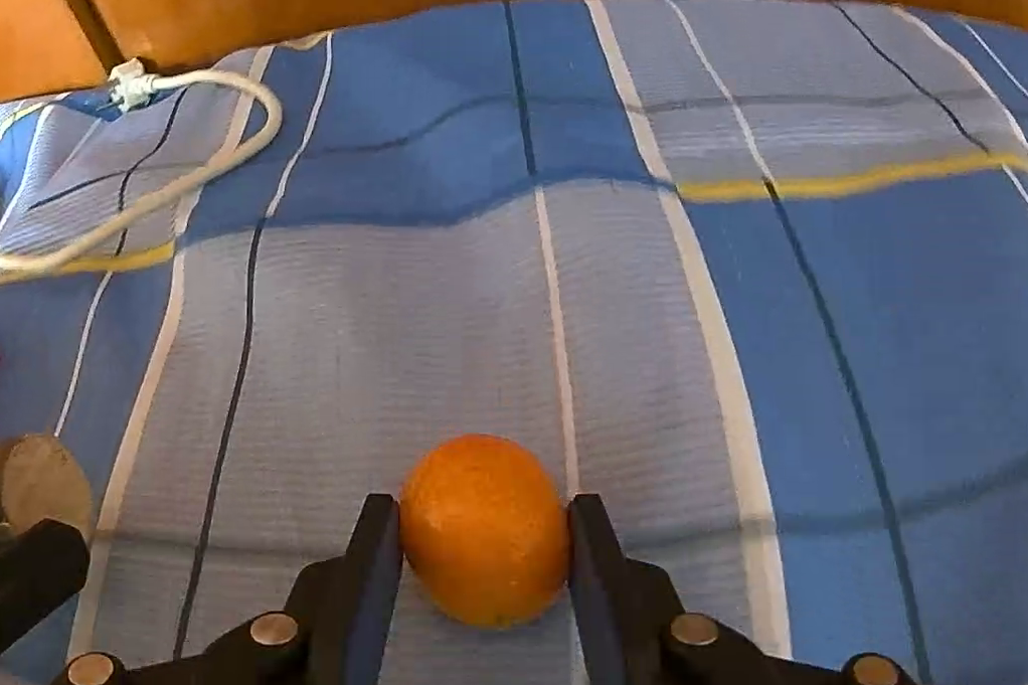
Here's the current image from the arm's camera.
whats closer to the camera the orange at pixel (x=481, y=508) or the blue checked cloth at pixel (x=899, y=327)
The orange
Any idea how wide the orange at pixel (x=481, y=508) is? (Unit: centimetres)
3.0 centimetres
